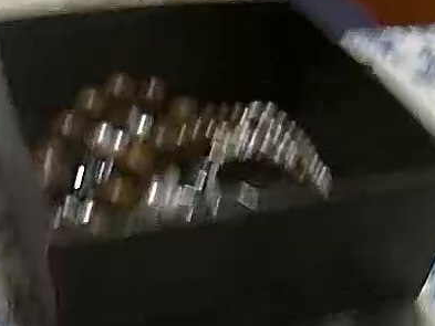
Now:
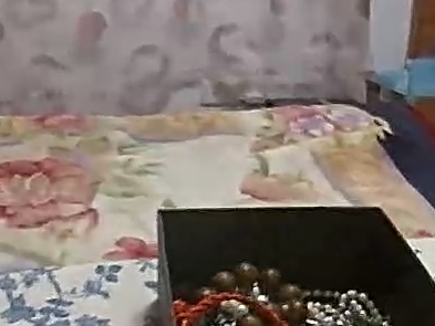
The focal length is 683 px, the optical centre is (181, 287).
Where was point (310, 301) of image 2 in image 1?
[213, 122]
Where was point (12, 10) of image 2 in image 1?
out of view
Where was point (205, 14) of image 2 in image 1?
out of view
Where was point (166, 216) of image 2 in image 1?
out of view
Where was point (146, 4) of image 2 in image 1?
out of view
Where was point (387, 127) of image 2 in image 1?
out of view
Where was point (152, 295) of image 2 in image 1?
out of view
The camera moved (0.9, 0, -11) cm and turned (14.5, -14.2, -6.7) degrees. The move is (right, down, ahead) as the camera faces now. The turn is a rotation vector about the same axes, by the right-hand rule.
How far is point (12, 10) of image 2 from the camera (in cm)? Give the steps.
Match in image 1: out of view, so can't triangulate
Depth ≈ 192.6 cm
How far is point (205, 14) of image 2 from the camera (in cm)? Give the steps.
Match in image 1: out of view, so can't triangulate
Depth ≈ 206.4 cm
